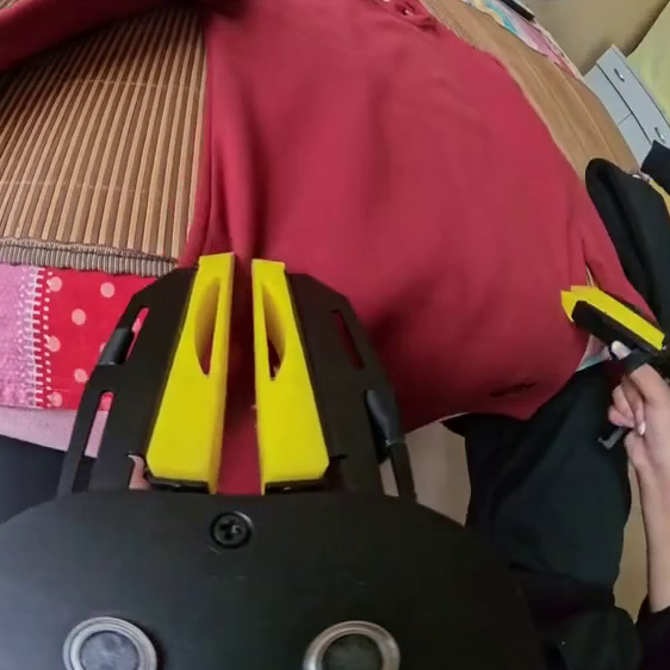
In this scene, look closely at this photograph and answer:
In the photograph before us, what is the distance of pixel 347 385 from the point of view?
0.086 metres

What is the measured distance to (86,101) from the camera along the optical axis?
161 mm

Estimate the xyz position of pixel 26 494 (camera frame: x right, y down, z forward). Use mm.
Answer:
(-178, 113, 141)

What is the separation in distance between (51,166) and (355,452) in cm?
23.6

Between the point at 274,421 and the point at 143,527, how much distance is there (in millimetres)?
36

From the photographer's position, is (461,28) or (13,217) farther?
(461,28)

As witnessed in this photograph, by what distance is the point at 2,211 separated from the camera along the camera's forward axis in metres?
0.128

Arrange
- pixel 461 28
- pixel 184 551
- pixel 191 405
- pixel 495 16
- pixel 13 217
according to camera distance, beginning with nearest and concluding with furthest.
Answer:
pixel 184 551 → pixel 191 405 → pixel 13 217 → pixel 461 28 → pixel 495 16

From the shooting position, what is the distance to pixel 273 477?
0.218 feet

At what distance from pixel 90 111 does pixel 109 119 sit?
0.77 inches

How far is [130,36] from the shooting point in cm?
18.6

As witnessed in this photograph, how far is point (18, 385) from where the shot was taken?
13.7 centimetres

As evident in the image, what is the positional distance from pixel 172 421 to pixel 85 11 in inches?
12.46

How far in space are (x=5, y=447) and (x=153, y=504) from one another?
0.195m

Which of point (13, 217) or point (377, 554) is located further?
point (13, 217)

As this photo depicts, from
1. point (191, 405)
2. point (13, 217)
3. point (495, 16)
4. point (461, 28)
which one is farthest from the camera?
point (495, 16)

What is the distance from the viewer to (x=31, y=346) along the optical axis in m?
0.138

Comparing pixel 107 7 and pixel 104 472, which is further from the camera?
pixel 107 7

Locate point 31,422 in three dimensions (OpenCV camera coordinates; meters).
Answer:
(-0.171, 0.063, 0.144)

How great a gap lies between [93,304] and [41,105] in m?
0.175

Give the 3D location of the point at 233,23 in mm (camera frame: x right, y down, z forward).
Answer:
(-80, -294, 219)

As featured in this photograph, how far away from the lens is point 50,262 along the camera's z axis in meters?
0.140

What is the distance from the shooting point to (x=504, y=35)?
70.1 cm
